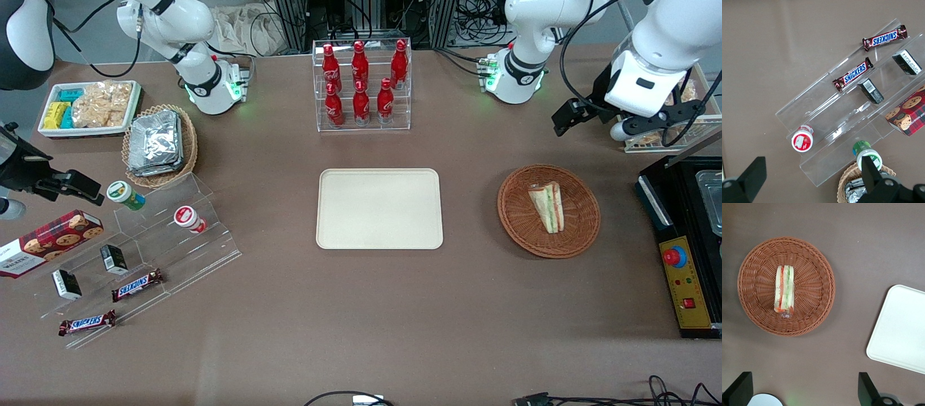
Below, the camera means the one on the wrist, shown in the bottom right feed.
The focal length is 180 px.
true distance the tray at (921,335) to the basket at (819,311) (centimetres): 36
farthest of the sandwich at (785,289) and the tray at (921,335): tray
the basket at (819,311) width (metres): 0.29
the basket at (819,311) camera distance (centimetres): 57
